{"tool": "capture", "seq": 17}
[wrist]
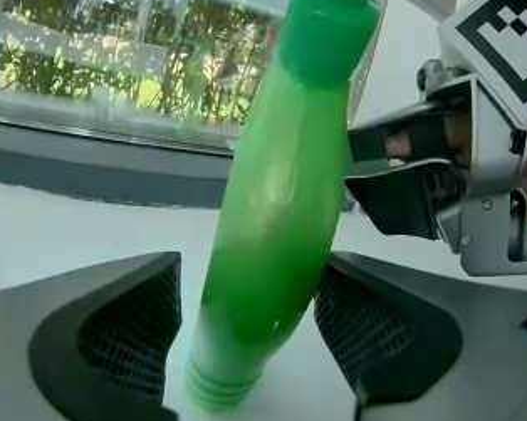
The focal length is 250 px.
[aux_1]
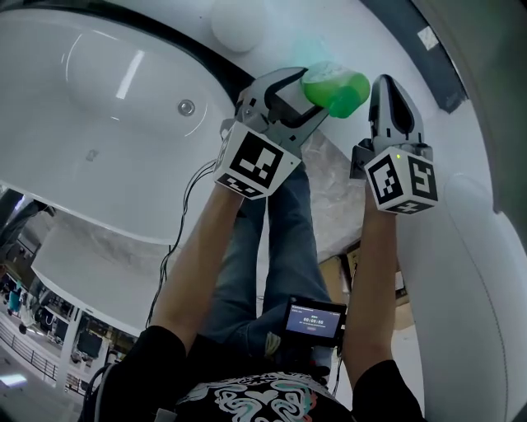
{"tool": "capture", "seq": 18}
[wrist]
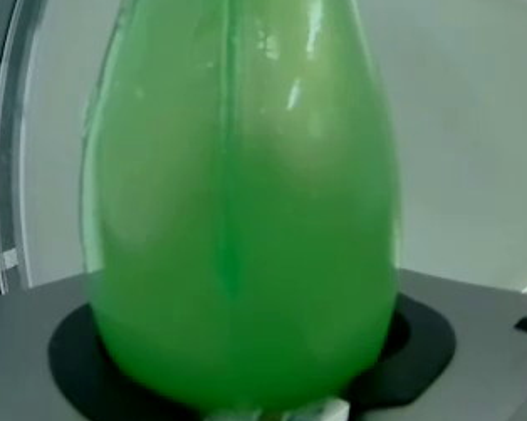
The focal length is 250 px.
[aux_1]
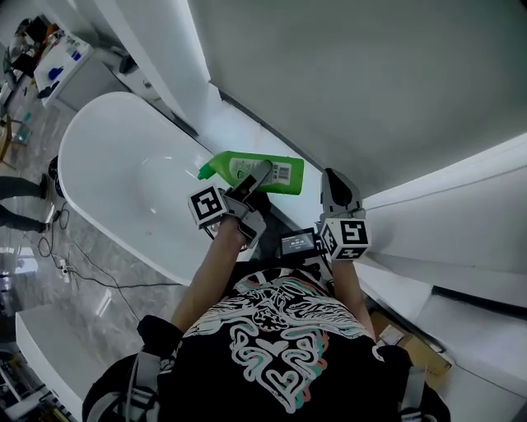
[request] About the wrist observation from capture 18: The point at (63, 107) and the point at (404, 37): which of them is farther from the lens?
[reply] the point at (63, 107)
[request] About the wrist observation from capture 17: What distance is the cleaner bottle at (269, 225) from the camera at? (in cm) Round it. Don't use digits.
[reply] seven centimetres
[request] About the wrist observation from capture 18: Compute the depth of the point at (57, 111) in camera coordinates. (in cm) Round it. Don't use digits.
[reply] twenty-eight centimetres
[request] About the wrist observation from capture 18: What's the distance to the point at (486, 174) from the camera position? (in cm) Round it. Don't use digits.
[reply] twenty-eight centimetres
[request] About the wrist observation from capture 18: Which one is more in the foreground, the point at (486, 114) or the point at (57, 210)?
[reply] the point at (486, 114)
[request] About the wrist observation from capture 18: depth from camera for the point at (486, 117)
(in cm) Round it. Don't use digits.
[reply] twenty-six centimetres
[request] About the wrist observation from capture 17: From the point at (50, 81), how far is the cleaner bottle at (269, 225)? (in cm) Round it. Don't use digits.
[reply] fifty-seven centimetres
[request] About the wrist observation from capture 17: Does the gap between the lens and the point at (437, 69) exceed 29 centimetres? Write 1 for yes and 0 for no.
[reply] 0
